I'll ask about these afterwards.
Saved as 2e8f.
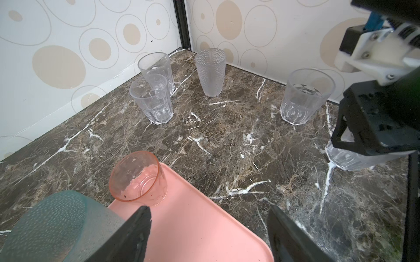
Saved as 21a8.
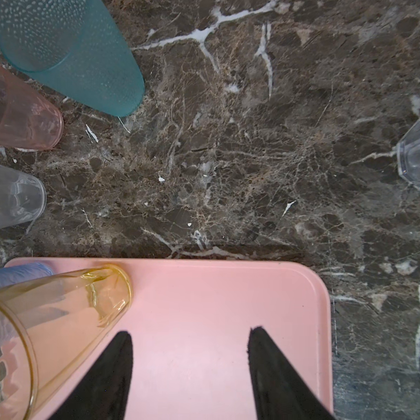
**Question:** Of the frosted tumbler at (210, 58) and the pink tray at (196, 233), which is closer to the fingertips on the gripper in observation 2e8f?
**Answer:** The pink tray

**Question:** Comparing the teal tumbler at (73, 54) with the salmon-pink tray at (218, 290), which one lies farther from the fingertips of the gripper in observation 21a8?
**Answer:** The teal tumbler

